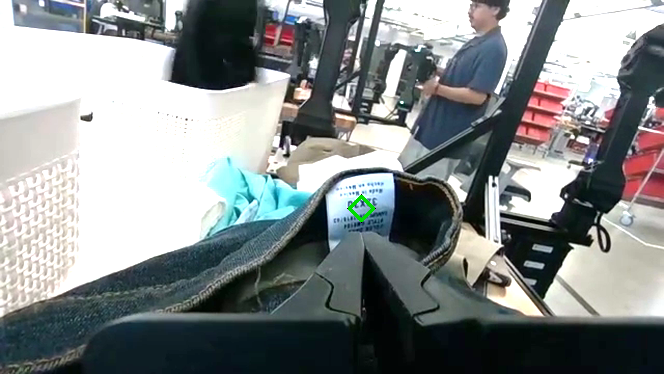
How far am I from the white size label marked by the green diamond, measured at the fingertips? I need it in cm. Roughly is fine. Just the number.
4
